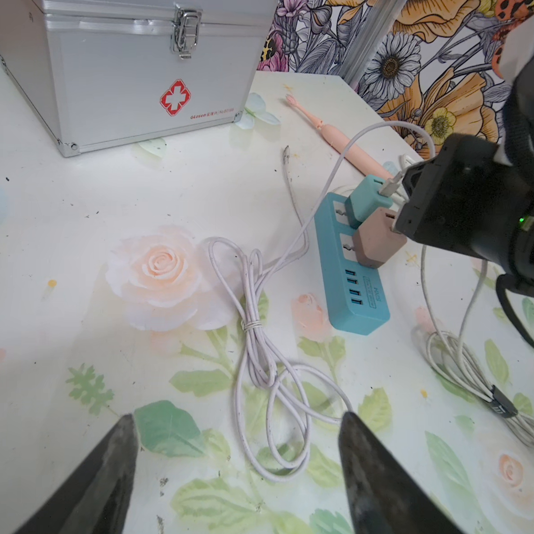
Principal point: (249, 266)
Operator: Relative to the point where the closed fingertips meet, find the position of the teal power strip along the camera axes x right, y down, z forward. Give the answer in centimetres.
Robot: (11.2, -0.8, 19.8)
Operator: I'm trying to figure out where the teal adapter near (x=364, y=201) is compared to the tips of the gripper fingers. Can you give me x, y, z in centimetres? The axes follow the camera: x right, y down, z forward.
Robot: (13.6, -11.3, 24.2)
